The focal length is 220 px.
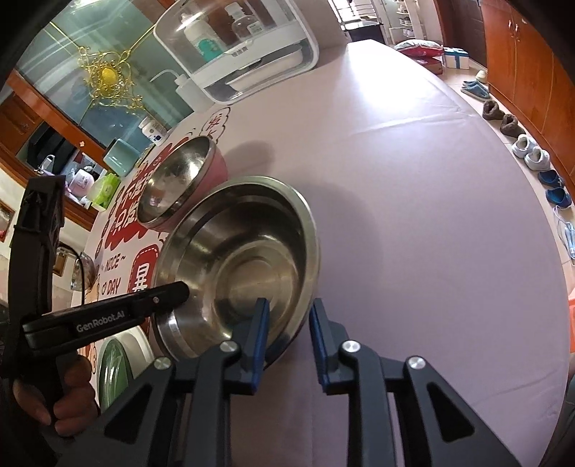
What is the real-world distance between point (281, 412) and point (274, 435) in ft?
0.075

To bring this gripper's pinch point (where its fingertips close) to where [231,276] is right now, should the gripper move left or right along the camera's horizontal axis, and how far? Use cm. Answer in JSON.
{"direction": "left", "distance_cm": 5.1}

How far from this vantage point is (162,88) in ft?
1.526

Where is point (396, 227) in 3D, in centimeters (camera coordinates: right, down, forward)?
(7.9, -1.5, 14.5)

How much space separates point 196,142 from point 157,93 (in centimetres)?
54.8

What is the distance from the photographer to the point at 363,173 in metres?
0.177

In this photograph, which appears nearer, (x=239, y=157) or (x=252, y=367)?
(x=252, y=367)

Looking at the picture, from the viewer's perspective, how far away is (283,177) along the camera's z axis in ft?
0.714

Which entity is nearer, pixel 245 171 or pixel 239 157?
pixel 245 171

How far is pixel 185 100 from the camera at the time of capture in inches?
17.00

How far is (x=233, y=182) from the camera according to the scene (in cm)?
16.3

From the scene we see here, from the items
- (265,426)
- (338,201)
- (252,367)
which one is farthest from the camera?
(338,201)

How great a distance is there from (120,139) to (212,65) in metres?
0.526

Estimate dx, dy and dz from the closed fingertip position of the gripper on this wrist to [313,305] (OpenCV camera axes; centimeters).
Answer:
(1.2, -0.7, -2.1)

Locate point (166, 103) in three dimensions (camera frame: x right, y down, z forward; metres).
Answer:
(-0.396, -0.467, 0.519)

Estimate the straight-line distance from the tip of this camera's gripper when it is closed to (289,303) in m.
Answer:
0.024

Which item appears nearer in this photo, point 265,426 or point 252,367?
point 252,367

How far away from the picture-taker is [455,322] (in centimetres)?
10.1

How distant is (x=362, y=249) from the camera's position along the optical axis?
0.494 ft

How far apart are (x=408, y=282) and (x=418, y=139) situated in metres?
0.139

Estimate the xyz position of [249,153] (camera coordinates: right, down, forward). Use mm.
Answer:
(-51, -123, 265)

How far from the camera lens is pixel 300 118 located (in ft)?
0.832

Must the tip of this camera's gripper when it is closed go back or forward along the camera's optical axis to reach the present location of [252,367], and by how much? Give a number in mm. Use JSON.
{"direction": "back", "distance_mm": 57}

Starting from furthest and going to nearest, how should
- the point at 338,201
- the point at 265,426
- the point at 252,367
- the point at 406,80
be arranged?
the point at 406,80
the point at 338,201
the point at 265,426
the point at 252,367

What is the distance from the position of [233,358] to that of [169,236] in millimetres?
142

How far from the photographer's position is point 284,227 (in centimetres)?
16.4

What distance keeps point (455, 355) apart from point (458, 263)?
61 millimetres
